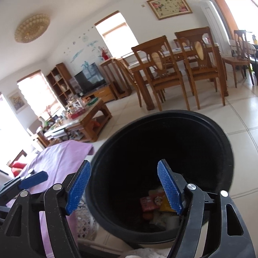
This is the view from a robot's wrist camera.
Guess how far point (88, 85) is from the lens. 11.4 ft
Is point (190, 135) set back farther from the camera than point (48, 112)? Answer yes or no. No
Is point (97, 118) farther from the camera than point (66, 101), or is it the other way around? Point (66, 101)
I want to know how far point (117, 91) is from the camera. 10.7 ft
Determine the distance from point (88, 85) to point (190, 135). 12.3 ft
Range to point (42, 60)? 10.9 ft
